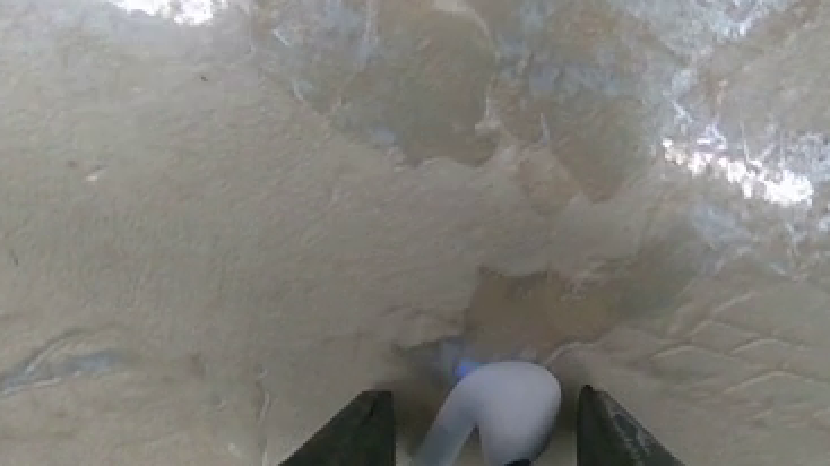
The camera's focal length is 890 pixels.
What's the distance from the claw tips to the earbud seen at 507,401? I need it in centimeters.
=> 0.6 cm
